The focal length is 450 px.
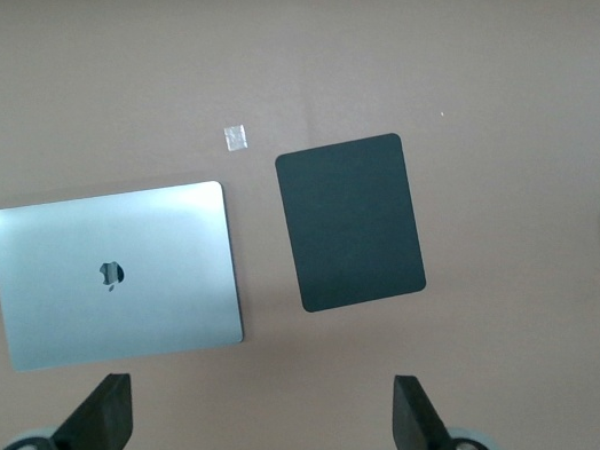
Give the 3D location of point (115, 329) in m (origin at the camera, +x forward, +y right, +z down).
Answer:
(0.569, -0.239, 0.135)

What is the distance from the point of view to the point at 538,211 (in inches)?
22.86

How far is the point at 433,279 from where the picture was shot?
0.584m

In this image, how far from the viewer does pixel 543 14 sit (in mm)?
562

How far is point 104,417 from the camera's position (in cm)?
13.1

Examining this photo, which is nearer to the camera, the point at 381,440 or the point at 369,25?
the point at 369,25

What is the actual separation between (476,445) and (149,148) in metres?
0.535

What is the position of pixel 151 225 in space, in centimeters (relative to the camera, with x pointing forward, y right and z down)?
(56.0, -18.9, 0.0)

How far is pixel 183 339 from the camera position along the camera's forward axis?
22.55 inches

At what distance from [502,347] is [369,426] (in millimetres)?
205

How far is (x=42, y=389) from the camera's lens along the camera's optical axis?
1.911 ft

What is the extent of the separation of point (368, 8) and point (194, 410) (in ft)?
1.868

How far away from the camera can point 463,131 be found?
57.1 cm

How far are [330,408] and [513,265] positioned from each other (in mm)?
306

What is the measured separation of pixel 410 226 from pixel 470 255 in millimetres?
88

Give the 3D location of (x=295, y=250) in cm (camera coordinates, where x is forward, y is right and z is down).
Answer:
(57.7, -0.5, 3.2)

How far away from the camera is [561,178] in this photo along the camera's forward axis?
0.578 metres

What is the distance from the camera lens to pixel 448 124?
570mm

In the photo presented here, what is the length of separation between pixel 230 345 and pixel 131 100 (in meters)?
0.342
